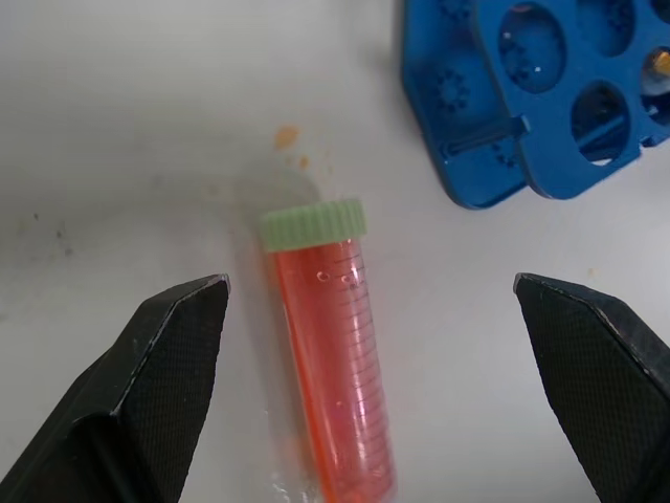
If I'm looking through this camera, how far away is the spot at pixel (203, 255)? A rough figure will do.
Depth: 5 in.
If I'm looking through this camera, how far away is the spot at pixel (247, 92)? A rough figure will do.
Depth: 5 in.
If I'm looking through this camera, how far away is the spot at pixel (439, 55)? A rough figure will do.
Depth: 6 in.
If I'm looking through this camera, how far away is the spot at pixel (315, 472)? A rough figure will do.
Depth: 6 in.
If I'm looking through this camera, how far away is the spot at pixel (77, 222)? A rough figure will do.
Depth: 5 in.
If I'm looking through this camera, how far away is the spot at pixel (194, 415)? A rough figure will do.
Depth: 3 in.
